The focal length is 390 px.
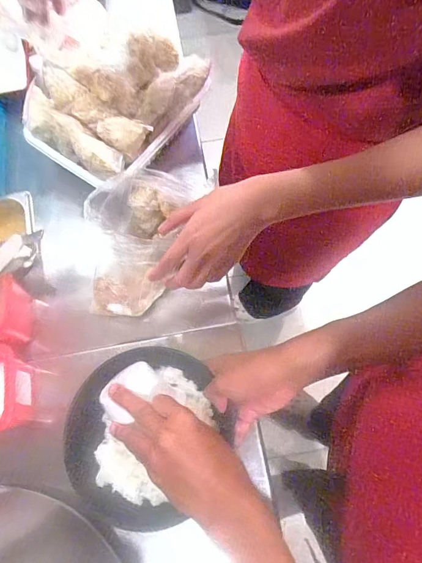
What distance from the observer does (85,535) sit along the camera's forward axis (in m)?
0.427

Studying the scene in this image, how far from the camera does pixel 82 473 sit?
427 millimetres

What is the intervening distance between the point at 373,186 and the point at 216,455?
28.6cm

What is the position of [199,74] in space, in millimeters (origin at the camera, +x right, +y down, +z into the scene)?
(-17, -303, 578)

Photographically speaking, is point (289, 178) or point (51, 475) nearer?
point (289, 178)

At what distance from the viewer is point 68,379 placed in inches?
22.04

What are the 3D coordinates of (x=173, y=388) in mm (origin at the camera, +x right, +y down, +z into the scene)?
(-43, 126, 463)

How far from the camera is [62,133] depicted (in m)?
0.544

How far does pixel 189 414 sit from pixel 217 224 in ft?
0.626

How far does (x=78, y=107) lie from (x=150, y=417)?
0.443 m

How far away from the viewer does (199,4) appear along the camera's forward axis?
69.52 inches

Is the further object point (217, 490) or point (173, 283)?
point (173, 283)

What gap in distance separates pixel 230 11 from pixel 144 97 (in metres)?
1.554

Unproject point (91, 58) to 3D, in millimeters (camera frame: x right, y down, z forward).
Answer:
(-195, -364, 644)

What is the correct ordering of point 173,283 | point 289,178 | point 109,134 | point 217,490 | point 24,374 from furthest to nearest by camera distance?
point 109,134 > point 24,374 > point 173,283 > point 289,178 > point 217,490

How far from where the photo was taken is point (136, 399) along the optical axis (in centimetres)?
38.9

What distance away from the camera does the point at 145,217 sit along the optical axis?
21.37 inches

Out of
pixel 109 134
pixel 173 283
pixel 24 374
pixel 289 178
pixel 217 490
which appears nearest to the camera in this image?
pixel 217 490

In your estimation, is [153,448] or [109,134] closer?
[153,448]

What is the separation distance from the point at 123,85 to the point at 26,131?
0.515 feet

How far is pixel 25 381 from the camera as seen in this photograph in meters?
0.487

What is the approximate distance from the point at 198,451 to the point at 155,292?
0.792ft

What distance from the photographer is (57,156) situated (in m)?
0.585
